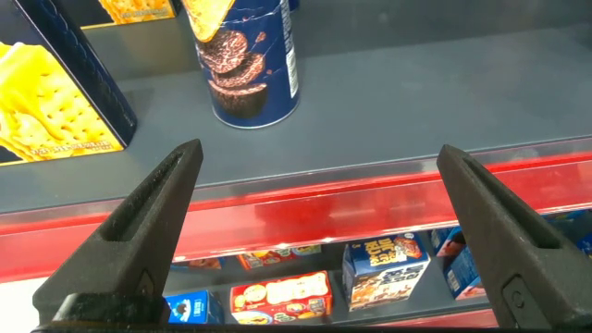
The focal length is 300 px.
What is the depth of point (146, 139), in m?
0.219
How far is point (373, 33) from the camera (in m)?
0.285
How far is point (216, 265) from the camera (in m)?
0.568
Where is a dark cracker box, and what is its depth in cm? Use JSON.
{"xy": [55, 93], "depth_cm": 17.5}
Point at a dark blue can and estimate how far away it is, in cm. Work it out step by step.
Pixel: (248, 65)
Edge pixels: (201, 65), (295, 60)
Span in the image = √((295 - 201)² + (65 - 60)²) = 94 px
Actual span ≈ 6.0 cm
Distance = focal length × actual span / span in the image = 300 × 6.0 / 94 = 19.1 cm
